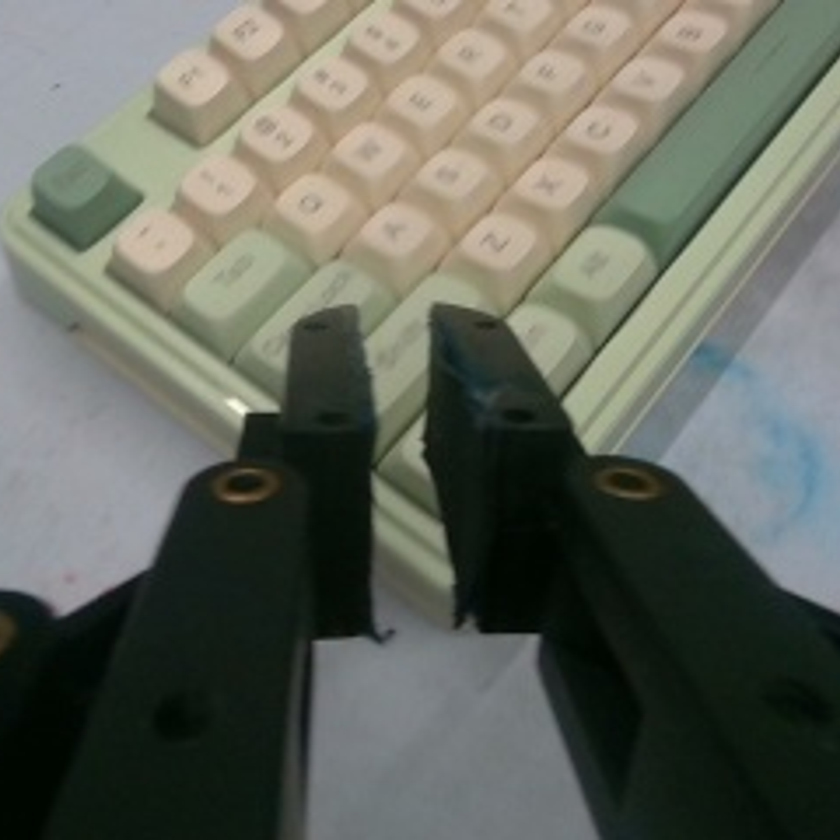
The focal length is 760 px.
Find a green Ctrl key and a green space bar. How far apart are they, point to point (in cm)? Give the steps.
Green Ctrl key: at (89, 201), depth ≈ 16.5 cm
Green space bar: at (666, 201), depth ≈ 15.4 cm
Difference across the image ≈ 12.1 cm
Depth difference = 16.5 - 15.4 = 1.1 cm
Total distance = sqrt(difference across the image^2 + depth difference^2) = sqrt(12.1^2 + 1.1^2) = 12.1 cm
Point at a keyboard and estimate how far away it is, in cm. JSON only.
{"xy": [540, 162], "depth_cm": 16.2}
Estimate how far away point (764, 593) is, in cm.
6.3
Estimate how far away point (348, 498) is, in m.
0.085
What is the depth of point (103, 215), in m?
0.168
